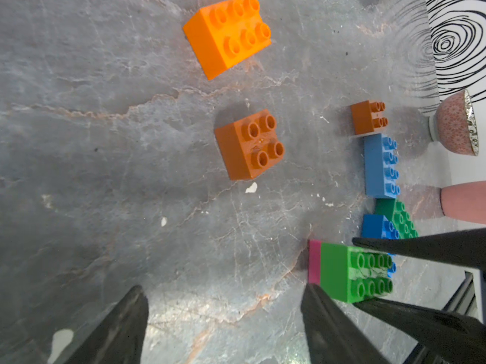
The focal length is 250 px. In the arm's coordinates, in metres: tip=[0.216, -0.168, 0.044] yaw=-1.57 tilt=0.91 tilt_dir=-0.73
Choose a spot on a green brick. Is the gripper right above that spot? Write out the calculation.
Green brick: pixel (353, 281)
Going straight down, the gripper lands at: (173, 270)
Gap right in the picture ≈ 0.107 m
Gap up in the picture ≈ -0.017 m
Picture right, in the arm's axes = (cos(yaw), sin(yaw)) = (cos(-1.57), sin(-1.57)) = (0.001, -1.000)
Picture up, in the arm's axes = (-sin(yaw), cos(yaw)) = (1.000, 0.001)
Move = gap right · picture right + gap up · picture up = 0.107 · (0.001, -1.000) + (-0.017) · (1.000, 0.001) = (-0.017, -0.107) m
Goal = tip + move = (0.216, -0.168) + (-0.017, -0.107) = (0.199, -0.275) m
Distance to move = √((-0.017)² + (-0.107)²) = 0.108 m
Lined up (within 0.02 m)? 0.108 ≥ 0.02, so no
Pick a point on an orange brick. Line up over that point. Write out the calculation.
Orange brick: pixel (227, 32)
Going straight down, the gripper lands at: (173, 270)
Gap right in the picture ≈ 0.020 m
Gap up in the picture ≈ 0.120 m
Picture right, in the arm's axes = (cos(yaw), sin(yaw)) = (cos(-1.57), sin(-1.57)) = (0.001, -1.000)
Picture up, in the arm's axes = (-sin(yaw), cos(yaw)) = (1.000, 0.001)
Move = gap right · picture right + gap up · picture up = 0.020 · (0.001, -1.000) + 0.120 · (1.000, 0.001) = (0.120, -0.020) m
Goal = tip + move = (0.216, -0.168) + (0.120, -0.020) = (0.336, -0.188) m
Distance to move = √(0.120² + (-0.020)²) = 0.122 m
Lined up to begin with (within 0.02 m)? 0.122 ≥ 0.02, so no
